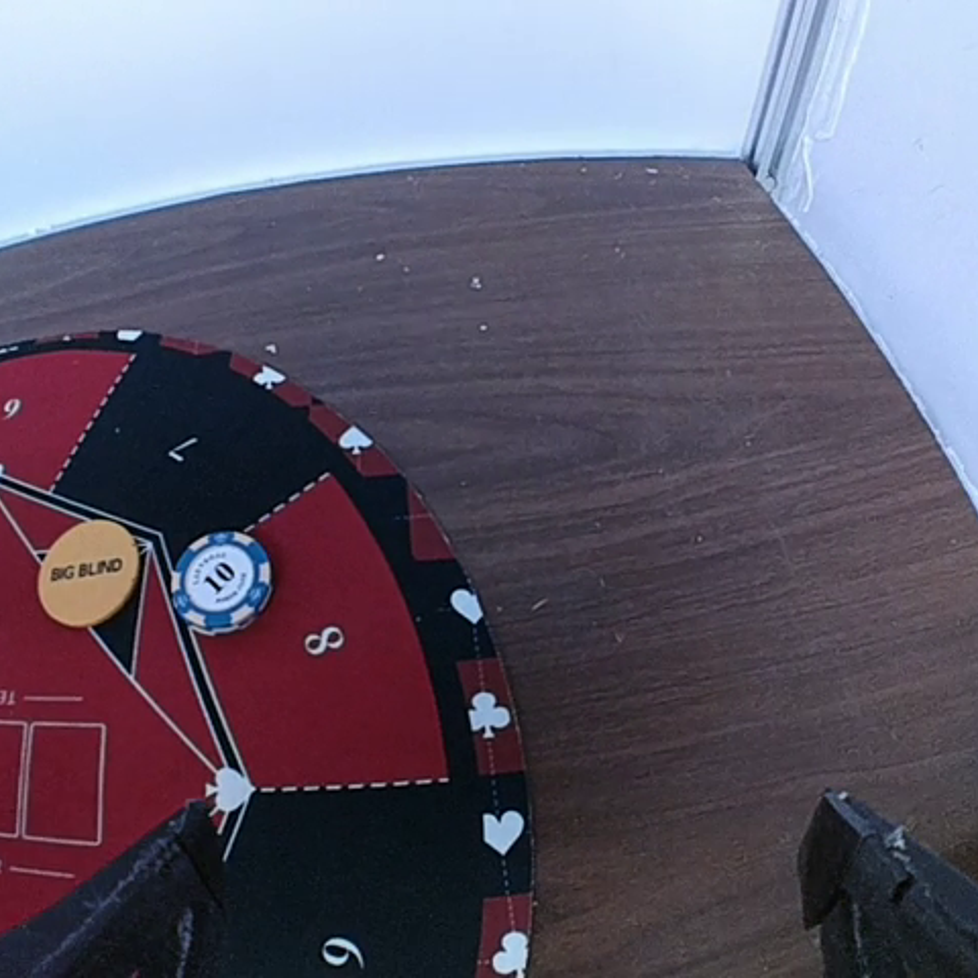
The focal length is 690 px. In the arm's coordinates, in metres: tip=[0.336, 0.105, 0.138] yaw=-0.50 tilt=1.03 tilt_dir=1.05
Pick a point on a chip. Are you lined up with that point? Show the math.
Chip: pixel (225, 571)
Spot straight below the gripper: (510, 885)
Error right in the picture: about -0.107 m
Error up in the picture: about 0.107 m
Picture right, in the arm's axes = (cos(yaw), sin(yaw)) = (cos(-0.50), sin(-0.50)) = (0.878, -0.479)
Picture up, in the arm's axes = (-sin(yaw), cos(yaw)) = (0.479, 0.878)
Move = error right * picture right + error up * picture up = -0.107 * (0.878, -0.479) + 0.107 * (0.479, 0.878) = (-0.043, 0.145) m
New position = tip + move = (0.336, 0.105) + (-0.043, 0.145) = (0.293, 0.250) m
Length of the move = sqrt((-0.043)^2 + 0.145^2) = 0.151 m
Lined up (within 0.02 m)? 0.151 >= 0.02, so no
